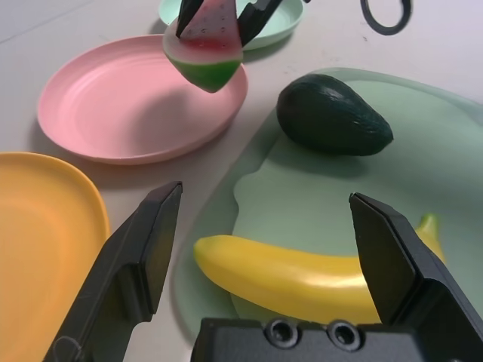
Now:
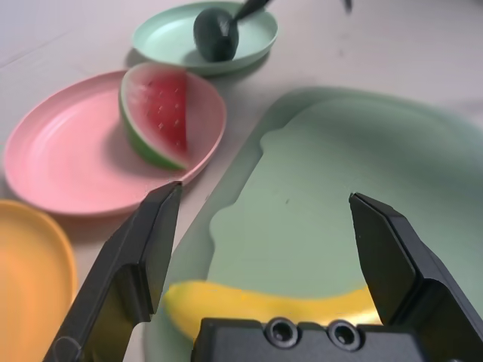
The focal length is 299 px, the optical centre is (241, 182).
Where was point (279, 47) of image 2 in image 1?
[303, 28]
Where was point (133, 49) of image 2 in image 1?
[159, 19]
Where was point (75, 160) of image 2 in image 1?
[102, 119]
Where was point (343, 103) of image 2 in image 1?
[364, 86]
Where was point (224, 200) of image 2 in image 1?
[248, 166]
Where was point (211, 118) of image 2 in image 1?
[237, 89]
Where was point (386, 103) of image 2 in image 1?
[406, 89]
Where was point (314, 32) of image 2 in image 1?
[338, 17]
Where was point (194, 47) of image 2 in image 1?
hidden
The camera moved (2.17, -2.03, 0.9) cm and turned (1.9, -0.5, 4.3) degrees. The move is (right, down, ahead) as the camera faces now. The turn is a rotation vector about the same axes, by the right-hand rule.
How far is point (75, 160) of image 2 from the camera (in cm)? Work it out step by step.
Match in image 1: (102, 119)
Lens distortion: small
Without the rotation = (102, 119) rotated by (-1.9, 0.5, -4.3) degrees = (102, 140)
Shift in x = 102 − 75 = 27 px
Pixels from centre = 102 − 241 = -139 px
Depth = (focal length × move right − pixels from centre × move ahead) ÷ shift = (299 × 2.17 − (-139) × 0.9) ÷ 27 = (648.83 − (-125.1)) ÷ 27 = 773.93 ÷ 27 = 28.7 cm
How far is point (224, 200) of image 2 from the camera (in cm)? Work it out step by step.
Match in image 1: (248, 166)
Lens distortion: small
Without the rotation = (248, 166) rotated by (-1.9, 0.5, -4.3) degrees = (250, 175)
Shift in x = 250 − 224 = 26 px
Pixels from centre = 250 − 241 = 9 px
Depth = (focal length × move right − pixels from centre × move ahead) ÷ shift = (299 × 2.17 − 9 × 0.9) ÷ 26 = (648.83 − 8.1) ÷ 26 = 640.73 ÷ 26 = 24.6 cm
